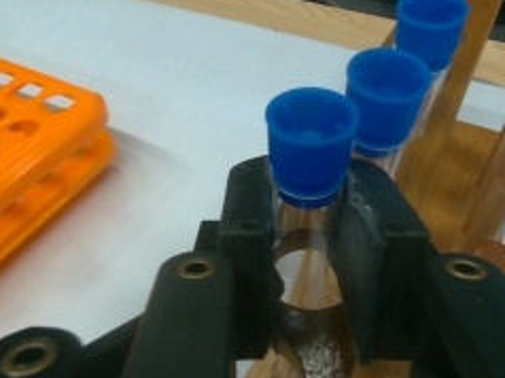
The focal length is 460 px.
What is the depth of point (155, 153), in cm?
26.4
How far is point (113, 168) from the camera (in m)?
0.26
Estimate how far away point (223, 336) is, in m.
0.06
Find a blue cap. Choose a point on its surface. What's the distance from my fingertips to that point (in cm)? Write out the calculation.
Where the fingertips would meet: pixel (294, 200), depth ≈ 11.2 cm
Blue cap: pixel (310, 113), depth ≈ 7.7 cm
Ahead = object depth − fingertip depth = 7.7 − 11.2 = -3.5 cm
Right of the fingertips ≈ 0.0 cm
Down from the fingertips ≈ -1.6 cm
Straight-line distance = √(ahead² + right² + down²) = √((-3.5)² + 0.0² + (-1.6)²) = 3.8 cm
